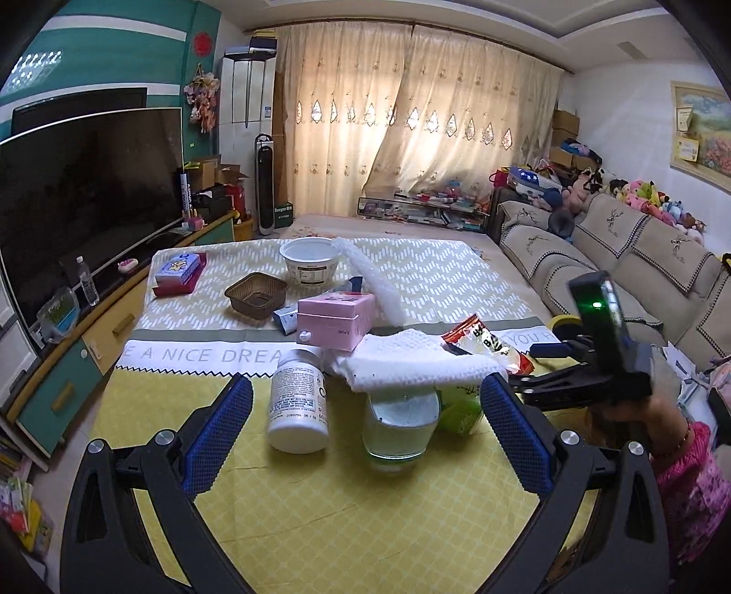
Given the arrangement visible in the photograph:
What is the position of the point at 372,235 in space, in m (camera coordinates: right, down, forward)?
(0.079, -0.526, 2.189)

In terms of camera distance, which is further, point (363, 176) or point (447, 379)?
point (363, 176)

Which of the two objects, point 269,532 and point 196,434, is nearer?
point 196,434

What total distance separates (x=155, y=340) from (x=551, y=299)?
1.678 metres

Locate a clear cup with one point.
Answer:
[401, 425]

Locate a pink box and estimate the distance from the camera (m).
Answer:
[336, 320], 0.224 m

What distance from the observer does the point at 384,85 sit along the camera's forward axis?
2173mm

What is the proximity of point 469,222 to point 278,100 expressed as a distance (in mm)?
2270

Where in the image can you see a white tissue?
(411,360)

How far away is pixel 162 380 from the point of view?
23.4cm

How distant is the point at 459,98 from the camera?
2.150m

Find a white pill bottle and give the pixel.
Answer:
(299,402)

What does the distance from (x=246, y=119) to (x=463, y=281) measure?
98.50 inches

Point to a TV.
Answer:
(87, 187)

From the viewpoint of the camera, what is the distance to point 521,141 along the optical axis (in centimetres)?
228.0

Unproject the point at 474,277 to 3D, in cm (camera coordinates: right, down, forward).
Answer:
(20.1, -4.4, 47.8)

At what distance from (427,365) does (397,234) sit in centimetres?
215.1

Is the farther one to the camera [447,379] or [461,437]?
[461,437]

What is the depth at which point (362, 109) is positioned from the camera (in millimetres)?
2336

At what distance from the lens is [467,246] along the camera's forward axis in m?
0.550

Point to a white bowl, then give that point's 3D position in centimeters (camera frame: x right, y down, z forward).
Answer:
(310,260), at (-7.0, -5.5, 37.2)

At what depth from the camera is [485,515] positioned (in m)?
0.156

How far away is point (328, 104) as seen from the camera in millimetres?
2300
